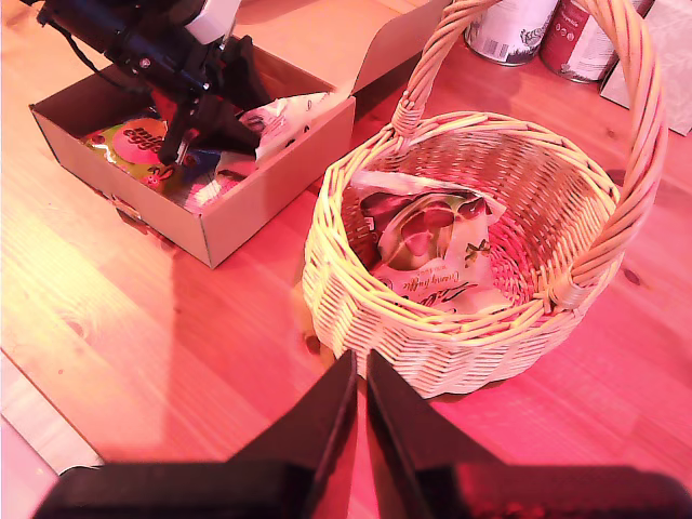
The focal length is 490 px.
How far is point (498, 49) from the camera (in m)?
0.625
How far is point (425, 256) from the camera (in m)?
0.345
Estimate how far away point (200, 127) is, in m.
0.378
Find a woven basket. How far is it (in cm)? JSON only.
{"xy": [433, 346], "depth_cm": 28.2}
